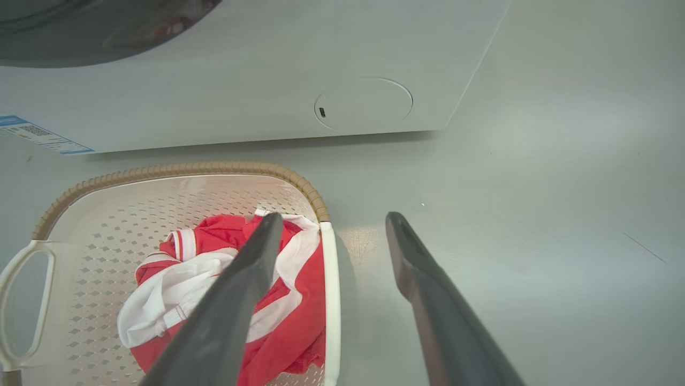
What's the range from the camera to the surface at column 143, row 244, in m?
Around 0.302 meters.
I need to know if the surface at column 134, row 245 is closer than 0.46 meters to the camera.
yes
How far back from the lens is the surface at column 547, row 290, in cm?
Roughly 28.2 centimeters from the viewpoint.
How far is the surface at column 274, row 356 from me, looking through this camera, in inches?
8.9 inches.
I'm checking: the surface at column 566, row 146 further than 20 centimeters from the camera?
yes
